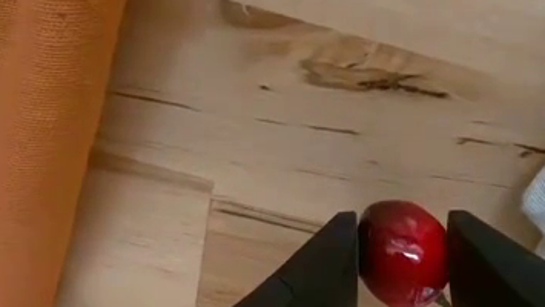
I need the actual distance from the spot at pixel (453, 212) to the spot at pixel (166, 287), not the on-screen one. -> The straight-line distance between the spot at pixel (453, 212) and the spot at pixel (166, 287) is 85 millimetres.
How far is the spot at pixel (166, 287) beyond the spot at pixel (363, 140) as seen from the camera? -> The difference in camera distance, the spot at pixel (166, 287) minus the spot at pixel (363, 140), is 37 millimetres.
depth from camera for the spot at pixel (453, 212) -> As far as I can tell, the spot at pixel (453, 212) is 100 millimetres from the camera.
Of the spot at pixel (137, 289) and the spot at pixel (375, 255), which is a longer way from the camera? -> As for the spot at pixel (137, 289) and the spot at pixel (375, 255), the farther away is the spot at pixel (137, 289).
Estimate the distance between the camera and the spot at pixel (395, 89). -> As far as I can tell, the spot at pixel (395, 89) is 103 millimetres from the camera.
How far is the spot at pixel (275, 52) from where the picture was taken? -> In camera coordinates, the spot at pixel (275, 52) has a depth of 106 millimetres.
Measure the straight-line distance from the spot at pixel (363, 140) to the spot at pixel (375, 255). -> The distance of the spot at pixel (363, 140) from the spot at pixel (375, 255) is about 26 millimetres.
